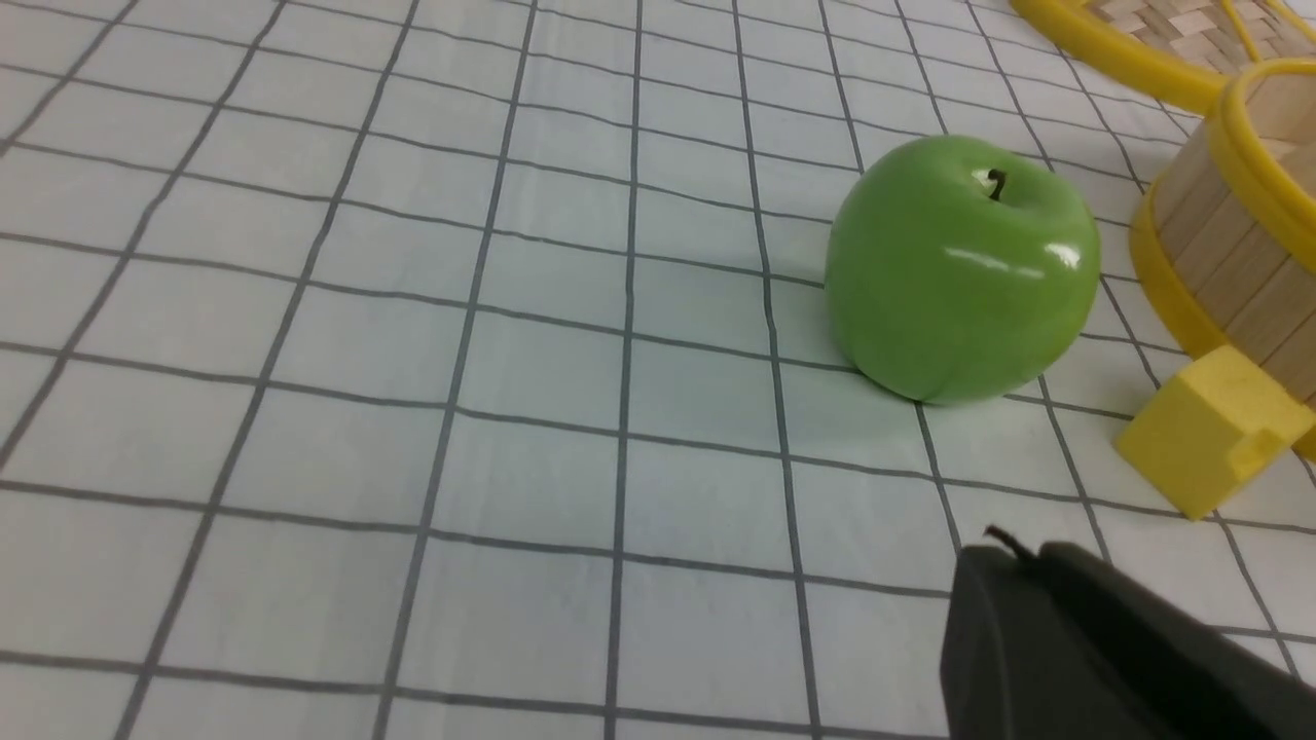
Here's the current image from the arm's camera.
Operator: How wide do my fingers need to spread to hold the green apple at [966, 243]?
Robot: It measures about 7.7 cm.
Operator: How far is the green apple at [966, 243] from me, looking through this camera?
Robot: I'd say 25.4 cm.
